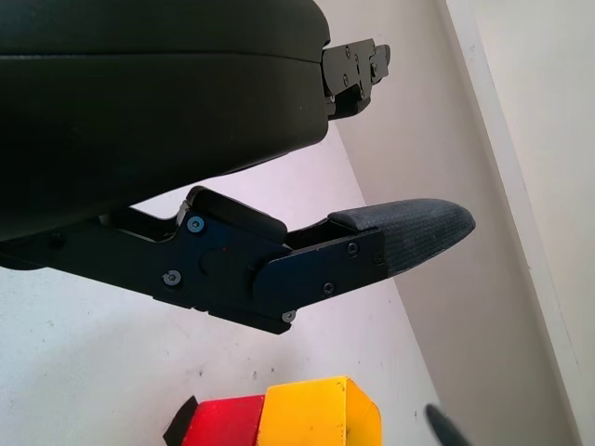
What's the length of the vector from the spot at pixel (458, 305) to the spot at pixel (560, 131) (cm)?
around 36.3 centimetres
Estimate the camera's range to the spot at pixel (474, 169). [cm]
around 65.1 centimetres
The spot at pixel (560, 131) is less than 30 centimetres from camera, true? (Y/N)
N
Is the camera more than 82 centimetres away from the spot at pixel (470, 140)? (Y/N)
N
